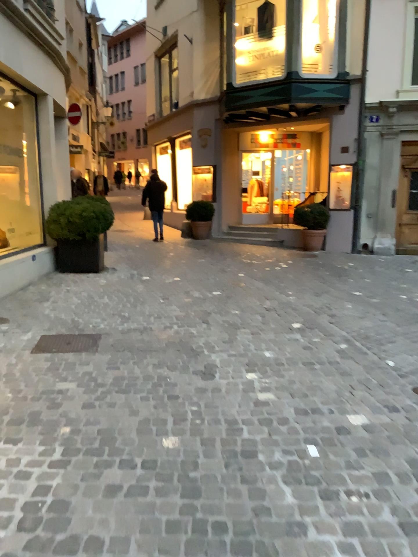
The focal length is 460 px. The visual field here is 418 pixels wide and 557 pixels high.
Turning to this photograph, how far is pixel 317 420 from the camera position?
2664 mm

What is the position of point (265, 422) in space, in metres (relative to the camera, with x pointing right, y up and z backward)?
(0.33, -0.85, -2.64)

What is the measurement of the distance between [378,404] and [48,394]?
6.76 feet

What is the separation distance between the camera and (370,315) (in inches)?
193

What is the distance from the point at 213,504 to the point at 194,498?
9 cm

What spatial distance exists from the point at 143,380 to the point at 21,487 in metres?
1.23

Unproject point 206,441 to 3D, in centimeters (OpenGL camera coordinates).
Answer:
(-1, -88, -242)

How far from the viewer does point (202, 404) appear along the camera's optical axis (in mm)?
2838

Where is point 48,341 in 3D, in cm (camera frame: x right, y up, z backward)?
(-135, -59, -392)

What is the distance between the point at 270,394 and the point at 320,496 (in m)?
1.04

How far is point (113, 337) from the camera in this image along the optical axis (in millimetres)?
4090

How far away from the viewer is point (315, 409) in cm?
280

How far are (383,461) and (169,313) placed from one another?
2.97m

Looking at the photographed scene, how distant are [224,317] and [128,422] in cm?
231

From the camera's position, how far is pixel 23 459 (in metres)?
2.21

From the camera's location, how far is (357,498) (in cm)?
198

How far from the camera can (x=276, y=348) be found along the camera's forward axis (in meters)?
3.89

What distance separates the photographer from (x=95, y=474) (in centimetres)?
210
